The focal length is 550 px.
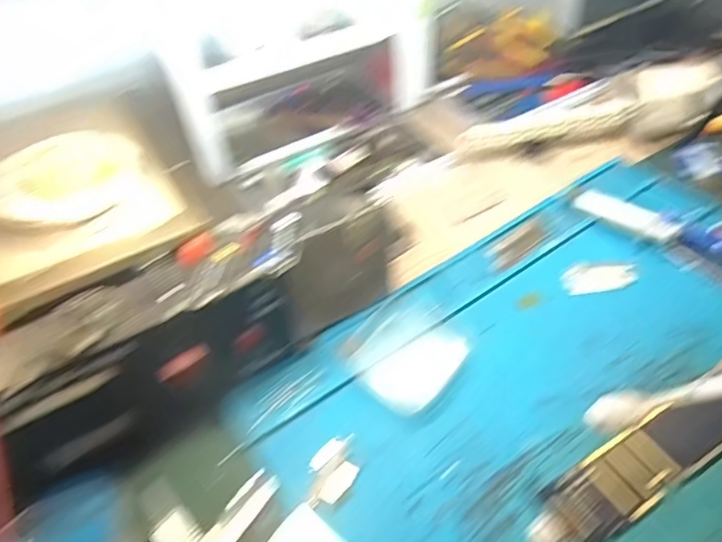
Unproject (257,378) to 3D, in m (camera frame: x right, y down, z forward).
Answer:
(-0.064, 0.066, 0.342)

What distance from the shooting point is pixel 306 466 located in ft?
1.001

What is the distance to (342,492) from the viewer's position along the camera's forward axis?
0.960 ft

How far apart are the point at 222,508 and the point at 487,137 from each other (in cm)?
34.9

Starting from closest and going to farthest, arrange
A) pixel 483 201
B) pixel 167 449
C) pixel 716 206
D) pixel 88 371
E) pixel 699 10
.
pixel 88 371 → pixel 167 449 → pixel 716 206 → pixel 483 201 → pixel 699 10

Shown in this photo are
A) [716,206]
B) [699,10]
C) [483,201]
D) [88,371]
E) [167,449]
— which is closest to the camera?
[88,371]

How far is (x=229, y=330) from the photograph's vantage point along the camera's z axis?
34.5 centimetres

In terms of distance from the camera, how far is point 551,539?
27.0 cm

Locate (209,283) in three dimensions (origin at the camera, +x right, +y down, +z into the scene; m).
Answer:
(-0.078, 0.006, 0.284)

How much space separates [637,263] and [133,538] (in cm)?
36.0

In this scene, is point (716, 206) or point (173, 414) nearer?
point (173, 414)

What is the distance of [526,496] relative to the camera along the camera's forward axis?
0.285 meters

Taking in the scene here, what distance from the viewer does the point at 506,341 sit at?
1.161 ft

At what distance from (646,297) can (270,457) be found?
26.6 cm

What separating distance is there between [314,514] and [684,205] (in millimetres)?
357

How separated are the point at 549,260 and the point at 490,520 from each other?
0.636ft

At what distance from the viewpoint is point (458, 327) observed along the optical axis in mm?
362

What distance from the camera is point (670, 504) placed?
0.277 metres

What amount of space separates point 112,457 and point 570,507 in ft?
0.797

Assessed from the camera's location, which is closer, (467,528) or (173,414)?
(467,528)

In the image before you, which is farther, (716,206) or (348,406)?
(716,206)

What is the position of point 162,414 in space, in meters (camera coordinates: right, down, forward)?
(-0.115, 0.083, 0.320)

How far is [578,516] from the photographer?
0.276 m
